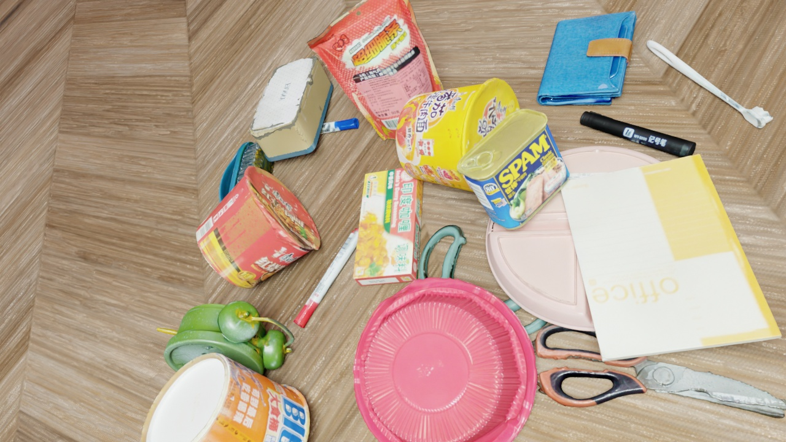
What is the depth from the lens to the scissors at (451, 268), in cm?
63.7
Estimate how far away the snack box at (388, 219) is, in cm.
71.9
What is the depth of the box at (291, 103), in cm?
85.4
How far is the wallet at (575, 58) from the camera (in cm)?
72.0
